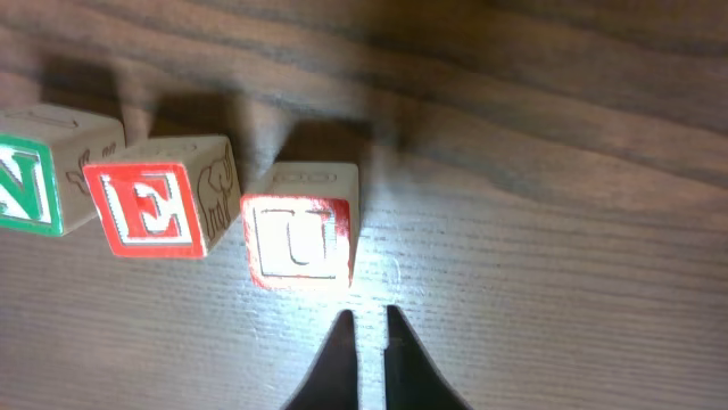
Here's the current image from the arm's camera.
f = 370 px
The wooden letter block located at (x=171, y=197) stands 0.030 m high.
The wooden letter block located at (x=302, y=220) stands 0.031 m high.
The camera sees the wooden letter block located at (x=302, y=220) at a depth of 0.100 m.
